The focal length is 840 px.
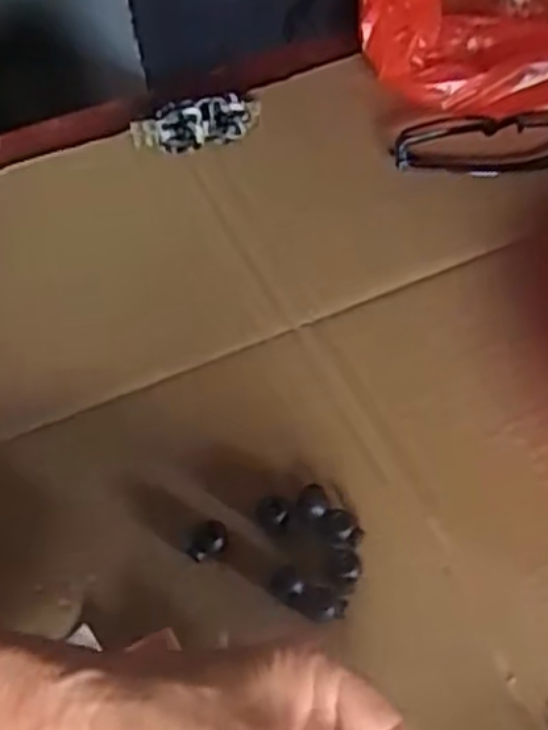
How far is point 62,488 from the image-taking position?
15.71 inches

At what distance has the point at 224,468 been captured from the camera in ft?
1.310

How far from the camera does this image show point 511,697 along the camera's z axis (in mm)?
329

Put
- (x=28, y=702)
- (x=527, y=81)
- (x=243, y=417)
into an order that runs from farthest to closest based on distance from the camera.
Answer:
(x=527, y=81)
(x=243, y=417)
(x=28, y=702)

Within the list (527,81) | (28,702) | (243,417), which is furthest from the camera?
(527,81)

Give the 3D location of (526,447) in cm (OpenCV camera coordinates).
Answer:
(12.2, 4.1, 39.8)

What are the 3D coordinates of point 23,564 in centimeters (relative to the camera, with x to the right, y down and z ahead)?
(-11.3, 9.1, 37.4)

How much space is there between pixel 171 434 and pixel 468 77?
28.6 centimetres

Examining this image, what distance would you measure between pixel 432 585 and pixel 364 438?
8.1cm

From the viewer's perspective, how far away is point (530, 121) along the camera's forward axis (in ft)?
1.653

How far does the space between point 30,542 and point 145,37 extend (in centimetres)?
34.8

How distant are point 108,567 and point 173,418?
3.32 inches

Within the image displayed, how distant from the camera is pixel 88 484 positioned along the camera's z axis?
1.311 ft

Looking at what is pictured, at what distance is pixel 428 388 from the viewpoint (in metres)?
0.422

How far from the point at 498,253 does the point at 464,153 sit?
6.9cm

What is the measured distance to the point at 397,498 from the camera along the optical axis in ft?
1.262

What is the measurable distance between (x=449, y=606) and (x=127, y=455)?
0.558 feet

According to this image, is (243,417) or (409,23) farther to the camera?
(409,23)

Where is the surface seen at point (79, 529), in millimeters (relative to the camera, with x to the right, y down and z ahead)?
(-89, 77, 383)

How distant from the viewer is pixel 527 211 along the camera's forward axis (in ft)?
1.587

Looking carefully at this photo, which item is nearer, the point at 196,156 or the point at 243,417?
the point at 243,417

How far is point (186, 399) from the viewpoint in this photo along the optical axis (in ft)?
1.407
